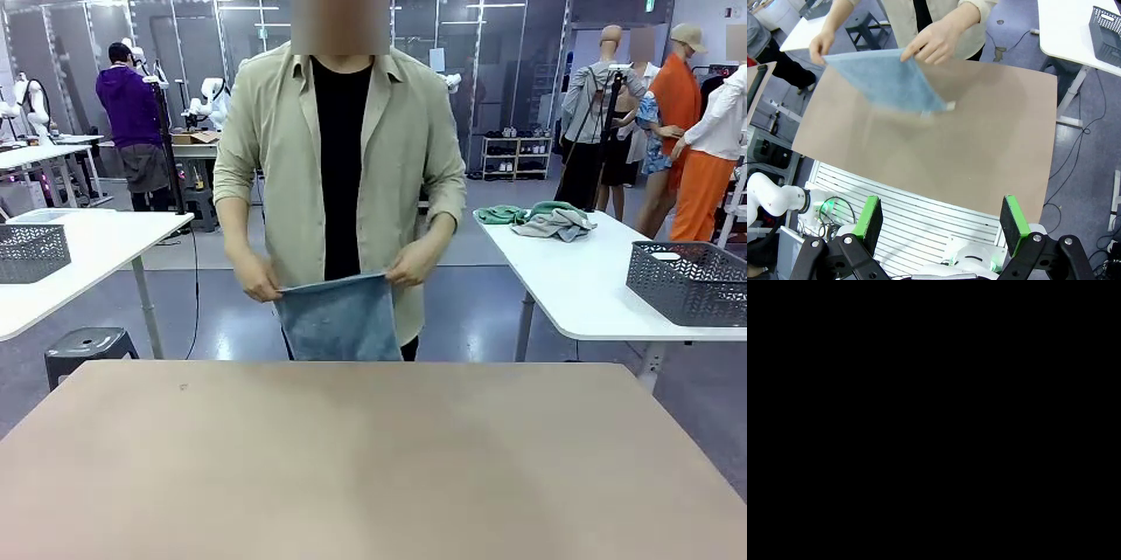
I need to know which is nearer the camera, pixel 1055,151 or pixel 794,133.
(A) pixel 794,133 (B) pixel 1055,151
B
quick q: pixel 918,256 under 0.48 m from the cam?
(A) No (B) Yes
A
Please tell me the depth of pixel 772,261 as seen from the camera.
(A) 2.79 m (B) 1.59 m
B
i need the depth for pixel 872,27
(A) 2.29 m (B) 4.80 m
A
